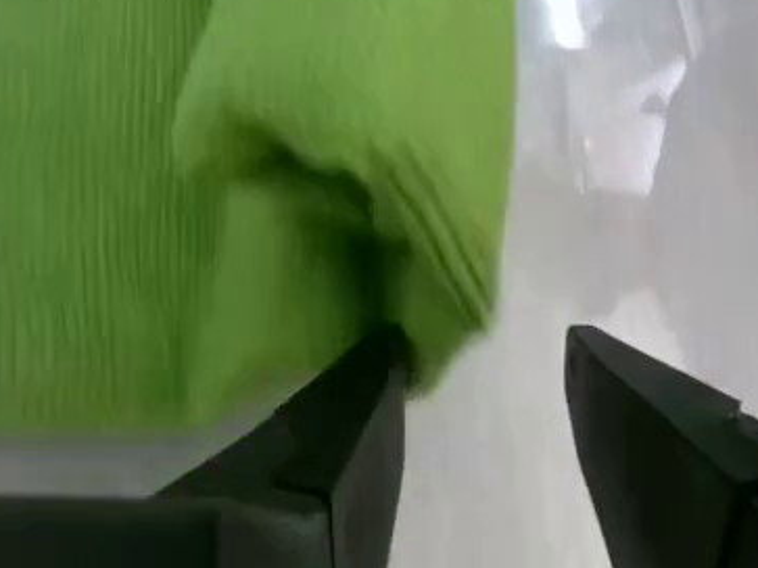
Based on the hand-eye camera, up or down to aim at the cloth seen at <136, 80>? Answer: Up
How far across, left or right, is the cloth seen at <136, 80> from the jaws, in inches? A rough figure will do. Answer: 2 inches to the left
